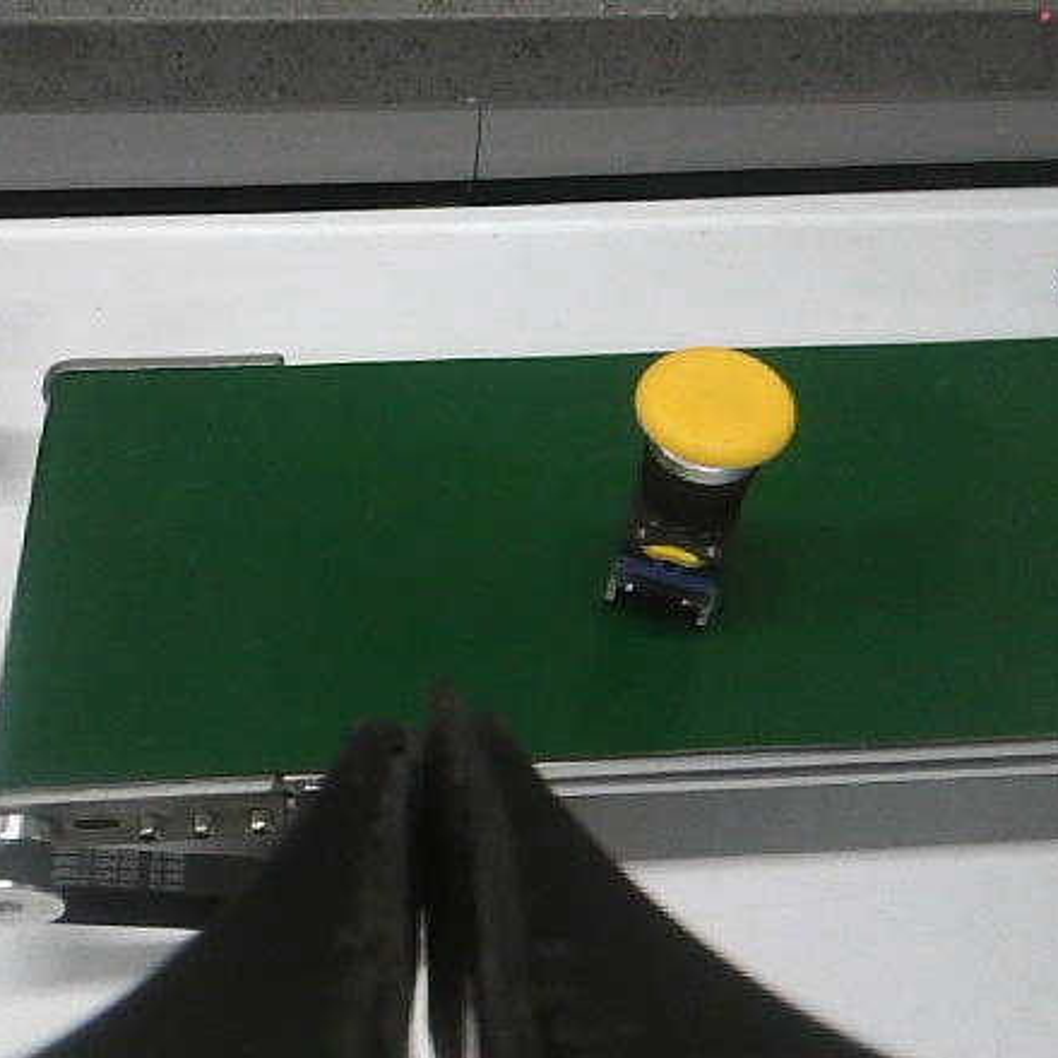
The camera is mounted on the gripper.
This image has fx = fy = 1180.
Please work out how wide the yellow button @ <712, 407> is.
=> ~3.7 cm
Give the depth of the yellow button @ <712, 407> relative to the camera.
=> ~28.4 cm
